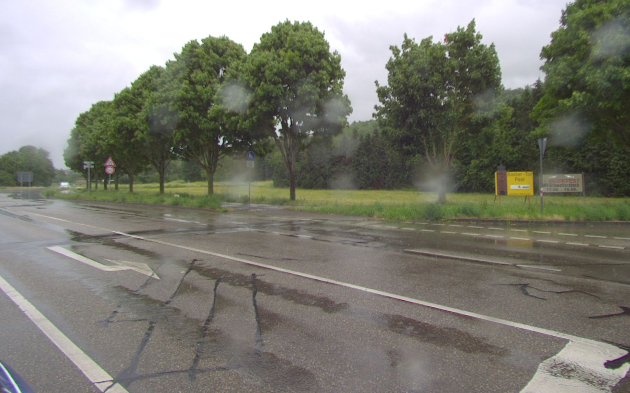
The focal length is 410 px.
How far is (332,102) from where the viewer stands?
2314 cm

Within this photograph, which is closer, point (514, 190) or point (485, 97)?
point (485, 97)

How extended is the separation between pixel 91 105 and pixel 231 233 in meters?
60.7

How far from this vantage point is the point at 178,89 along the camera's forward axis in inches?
1169

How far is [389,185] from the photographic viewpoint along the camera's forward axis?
5545cm

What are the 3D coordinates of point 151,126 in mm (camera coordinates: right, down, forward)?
(-12183, -5113, 31651)

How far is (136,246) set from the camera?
31.6ft

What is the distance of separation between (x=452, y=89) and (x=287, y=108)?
9098 mm

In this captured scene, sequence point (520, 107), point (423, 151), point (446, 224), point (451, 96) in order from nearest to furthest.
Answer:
point (446, 224) < point (451, 96) < point (423, 151) < point (520, 107)

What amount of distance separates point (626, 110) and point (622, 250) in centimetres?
1495

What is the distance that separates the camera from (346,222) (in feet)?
59.7

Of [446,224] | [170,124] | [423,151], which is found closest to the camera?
[446,224]

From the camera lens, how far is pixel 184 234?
12.0 m

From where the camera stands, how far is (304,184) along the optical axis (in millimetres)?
69017

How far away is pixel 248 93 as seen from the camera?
23032 millimetres

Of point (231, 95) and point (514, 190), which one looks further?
point (231, 95)

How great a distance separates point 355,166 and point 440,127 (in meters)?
41.7

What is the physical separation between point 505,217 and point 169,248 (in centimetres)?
1175

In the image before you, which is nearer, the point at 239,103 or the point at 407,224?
the point at 407,224

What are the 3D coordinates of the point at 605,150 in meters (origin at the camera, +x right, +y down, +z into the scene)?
(29.34, -4.49, 39.87)

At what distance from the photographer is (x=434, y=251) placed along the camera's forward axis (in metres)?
21.3

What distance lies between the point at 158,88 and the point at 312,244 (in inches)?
1056

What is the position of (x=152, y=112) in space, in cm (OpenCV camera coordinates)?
(-1119, -571, 2929)
